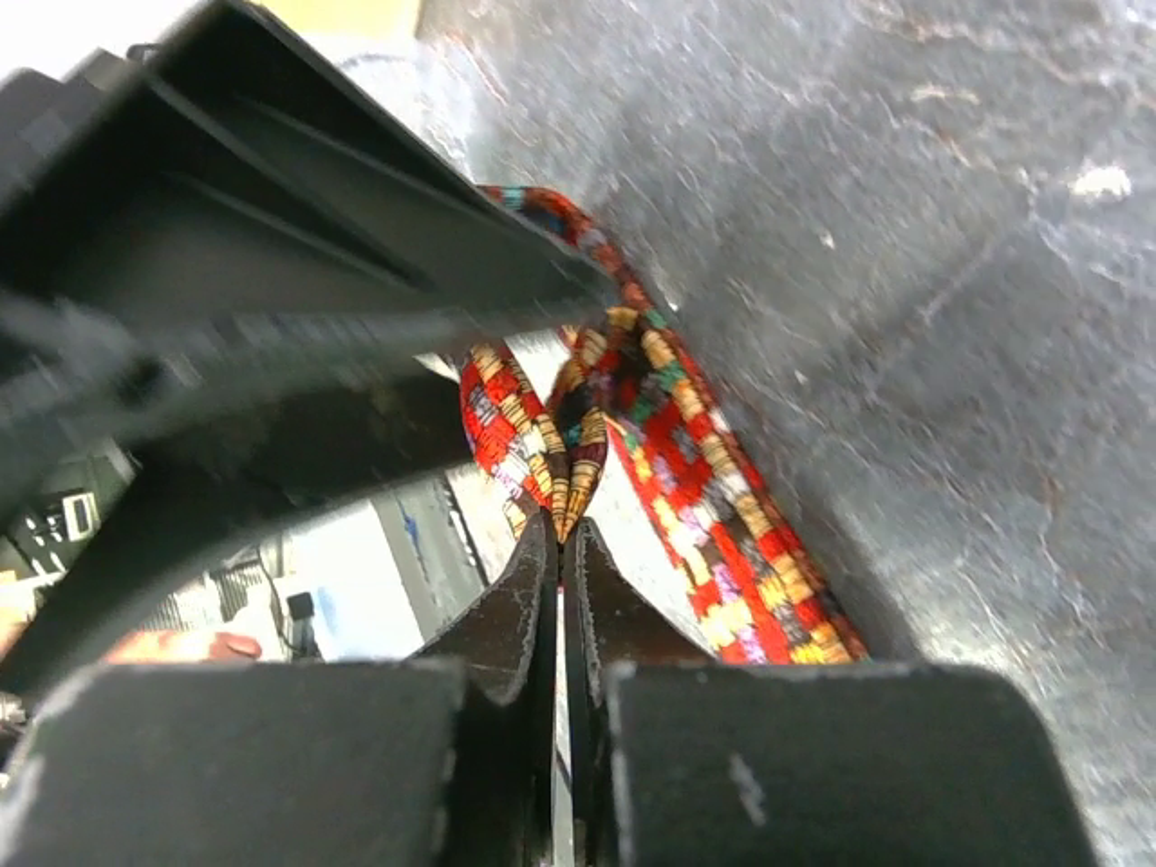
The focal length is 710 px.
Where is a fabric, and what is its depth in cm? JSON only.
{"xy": [633, 396], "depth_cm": 16.4}
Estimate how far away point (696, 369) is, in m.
0.158
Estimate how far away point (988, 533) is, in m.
0.109
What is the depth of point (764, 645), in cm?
14.2
